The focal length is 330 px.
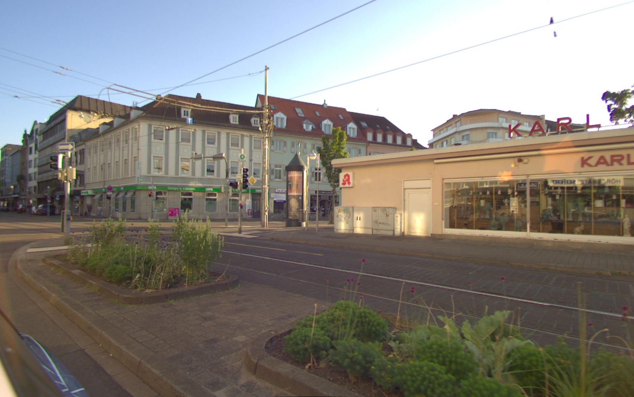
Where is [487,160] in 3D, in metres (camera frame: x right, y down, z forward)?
(7.36, -1.51, 13.81)

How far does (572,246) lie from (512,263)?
548 centimetres

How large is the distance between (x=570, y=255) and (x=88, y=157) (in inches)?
2298

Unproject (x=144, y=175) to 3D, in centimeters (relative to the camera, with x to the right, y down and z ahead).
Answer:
(-1896, -236, 3724)

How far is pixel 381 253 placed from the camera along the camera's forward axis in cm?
1058

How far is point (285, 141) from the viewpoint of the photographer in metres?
44.5

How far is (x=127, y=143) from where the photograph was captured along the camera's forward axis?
39.8 m

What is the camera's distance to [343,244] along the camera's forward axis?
12.0 meters

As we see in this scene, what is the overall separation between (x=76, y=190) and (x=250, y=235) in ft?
167

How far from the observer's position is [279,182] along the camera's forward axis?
44031 millimetres

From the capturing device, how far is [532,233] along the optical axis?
41.9 ft

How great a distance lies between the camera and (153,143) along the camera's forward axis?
124 ft

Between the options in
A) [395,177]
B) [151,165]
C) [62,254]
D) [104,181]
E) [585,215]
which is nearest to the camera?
[62,254]

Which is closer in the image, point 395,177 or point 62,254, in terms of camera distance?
point 62,254

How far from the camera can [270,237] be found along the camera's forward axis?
1593 centimetres

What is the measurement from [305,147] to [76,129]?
44296mm

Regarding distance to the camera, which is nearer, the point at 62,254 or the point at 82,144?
the point at 62,254

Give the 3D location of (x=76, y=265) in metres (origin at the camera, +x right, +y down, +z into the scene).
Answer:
(-5.16, 1.44, 7.19)

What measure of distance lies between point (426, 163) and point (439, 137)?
2517 inches

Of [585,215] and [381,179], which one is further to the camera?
[381,179]

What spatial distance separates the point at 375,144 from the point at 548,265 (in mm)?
43408

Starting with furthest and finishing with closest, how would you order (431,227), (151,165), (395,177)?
1. (151,165)
2. (395,177)
3. (431,227)

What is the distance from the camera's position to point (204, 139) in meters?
40.1
